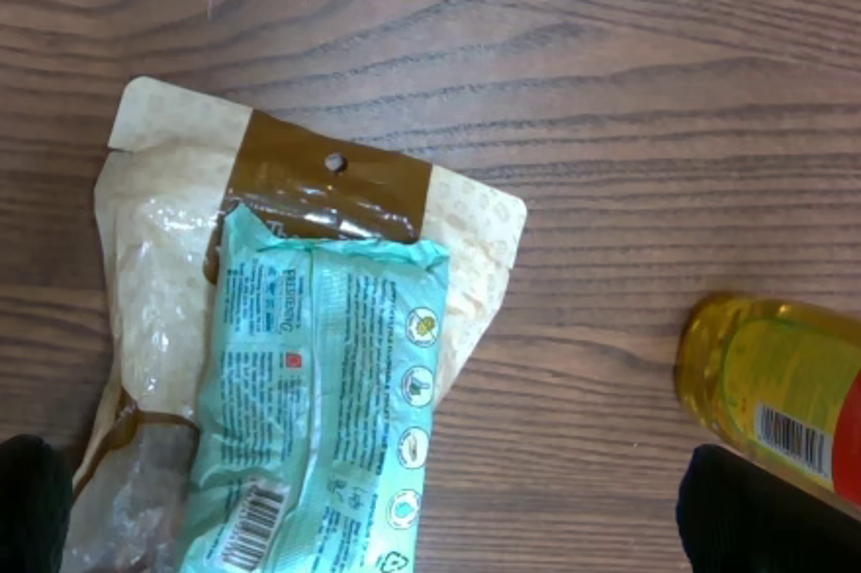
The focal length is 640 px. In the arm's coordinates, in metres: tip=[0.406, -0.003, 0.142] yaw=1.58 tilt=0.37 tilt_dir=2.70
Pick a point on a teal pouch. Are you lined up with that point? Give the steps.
Teal pouch: pixel (317, 382)
Where the gripper would land: (304, 317)
Offset right in the image ~ 0.004 m
Offset up in the image ~ -0.021 m
Image right, in the arm's axes = (cos(yaw), sin(yaw)) = (cos(1.58), sin(1.58)) = (-0.009, 1.000)
Image up, in the arm's axes = (-sin(yaw), cos(yaw)) = (-1.000, -0.009)
Move = offset right * image right + offset up * image up = 0.004 * (-0.009, 1.000) + (-0.021) * (-1.000, -0.009) = (0.021, 0.004) m
Goal = tip + move = (0.406, -0.003) + (0.021, 0.004) = (0.427, 0.001) m
Length of the move = sqrt(0.021**2 + 0.004**2) = 0.021 m
Lined up (within 0.02 m)? 0.021 >= 0.02, so no
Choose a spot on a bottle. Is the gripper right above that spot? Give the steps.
Bottle: pixel (809, 386)
Where the gripper would land: (304, 317)
Offset right in the image ~ 0.169 m
Offset up in the image ~ -0.025 m
Image right, in the arm's axes = (cos(yaw), sin(yaw)) = (cos(1.58), sin(1.58)) = (-0.009, 1.000)
Image up, in the arm's axes = (-sin(yaw), cos(yaw)) = (-1.000, -0.009)
Move = offset right * image right + offset up * image up = 0.169 * (-0.009, 1.000) + (-0.025) * (-1.000, -0.009) = (0.023, 0.169) m
Goal = tip + move = (0.406, -0.003) + (0.023, 0.169) = (0.429, 0.166) m
Length of the move = sqrt(0.023**2 + 0.169**2) = 0.171 m
Lined up (within 0.02 m)? 0.171 >= 0.02, so no
